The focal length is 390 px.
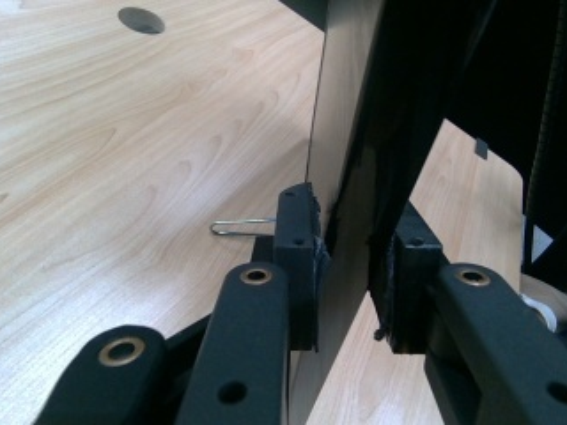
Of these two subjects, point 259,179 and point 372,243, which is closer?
point 372,243

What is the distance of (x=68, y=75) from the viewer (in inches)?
13.56

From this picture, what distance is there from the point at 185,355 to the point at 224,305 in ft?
0.04

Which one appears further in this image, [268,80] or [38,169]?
[268,80]

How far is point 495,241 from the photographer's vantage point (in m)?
0.44

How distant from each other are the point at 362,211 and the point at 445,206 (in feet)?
1.34

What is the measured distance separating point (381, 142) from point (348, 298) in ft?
0.14

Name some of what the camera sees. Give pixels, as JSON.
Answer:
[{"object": "wire clip", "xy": [238, 229]}]

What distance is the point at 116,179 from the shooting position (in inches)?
11.83

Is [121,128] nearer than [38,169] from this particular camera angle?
No

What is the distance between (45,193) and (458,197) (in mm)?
428

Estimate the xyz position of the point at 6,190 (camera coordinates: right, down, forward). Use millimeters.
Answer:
(-185, -15, 264)

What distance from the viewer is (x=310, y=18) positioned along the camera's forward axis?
60.2 centimetres

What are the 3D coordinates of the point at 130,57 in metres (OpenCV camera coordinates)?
(-0.152, -0.155, 0.389)

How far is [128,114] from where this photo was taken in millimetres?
345

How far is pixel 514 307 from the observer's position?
0.06 meters

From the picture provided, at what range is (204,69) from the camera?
0.42m

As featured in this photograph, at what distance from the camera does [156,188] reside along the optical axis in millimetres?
310
